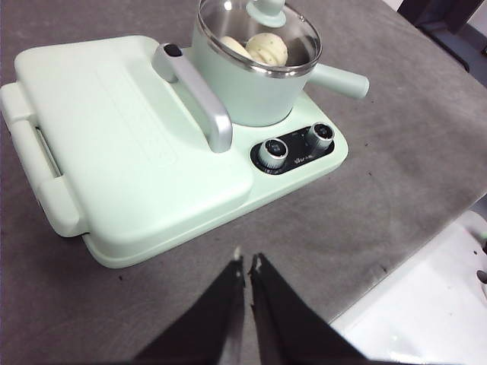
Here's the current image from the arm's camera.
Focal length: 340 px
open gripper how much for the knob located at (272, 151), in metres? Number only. 0.032
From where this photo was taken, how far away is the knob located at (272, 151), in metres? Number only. 0.408
